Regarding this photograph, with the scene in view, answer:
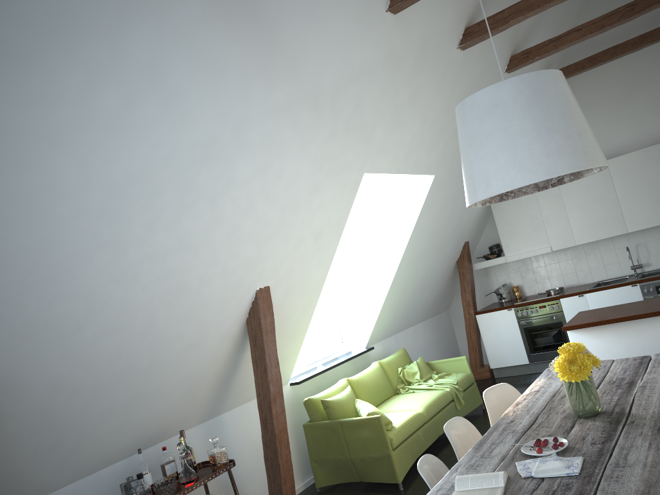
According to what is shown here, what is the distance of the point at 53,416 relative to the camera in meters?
3.25

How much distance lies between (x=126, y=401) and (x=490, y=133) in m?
2.77

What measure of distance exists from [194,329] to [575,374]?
2.41m

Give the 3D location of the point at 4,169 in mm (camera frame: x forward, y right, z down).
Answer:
(2396, -1366, -326)

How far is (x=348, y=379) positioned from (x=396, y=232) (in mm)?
1677

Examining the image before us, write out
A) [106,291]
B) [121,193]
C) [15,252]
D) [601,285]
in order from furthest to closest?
[601,285]
[106,291]
[121,193]
[15,252]

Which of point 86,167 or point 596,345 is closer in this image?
point 86,167

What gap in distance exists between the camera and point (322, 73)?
12.3 feet

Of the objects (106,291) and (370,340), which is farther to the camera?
(370,340)

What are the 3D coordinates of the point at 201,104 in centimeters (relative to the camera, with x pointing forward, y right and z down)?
(307, -69, -77)

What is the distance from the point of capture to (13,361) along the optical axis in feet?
9.43

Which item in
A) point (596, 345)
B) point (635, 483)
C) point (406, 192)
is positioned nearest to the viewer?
point (635, 483)

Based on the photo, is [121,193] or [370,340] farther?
[370,340]

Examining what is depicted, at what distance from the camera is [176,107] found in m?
2.95

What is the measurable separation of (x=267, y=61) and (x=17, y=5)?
1.43 metres

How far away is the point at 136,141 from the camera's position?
2.85 metres

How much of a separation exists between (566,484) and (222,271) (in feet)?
8.10

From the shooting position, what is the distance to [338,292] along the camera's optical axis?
6779 mm

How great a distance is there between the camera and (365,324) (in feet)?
21.7

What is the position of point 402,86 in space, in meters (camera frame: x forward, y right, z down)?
(4.63, 0.59, -1.30)

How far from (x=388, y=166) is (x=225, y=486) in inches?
118

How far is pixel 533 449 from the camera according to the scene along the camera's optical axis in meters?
2.57

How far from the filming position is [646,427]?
8.27 ft
